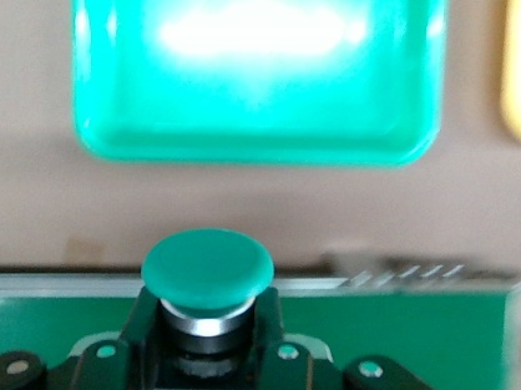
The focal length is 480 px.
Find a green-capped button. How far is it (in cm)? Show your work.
Location: (200, 269)
Opposite edges: (150, 289), (266, 250)
Span in the image = sqrt((266 - 150)^2 + (289 - 250)^2) = 122 px
Physical span ≈ 3.8 cm
Distance from the camera = focal length * physical span / span in the image = 480 * 3.8 / 122 = 15.0 cm
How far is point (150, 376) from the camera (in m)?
0.133
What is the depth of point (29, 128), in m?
0.358
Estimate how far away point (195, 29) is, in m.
0.349
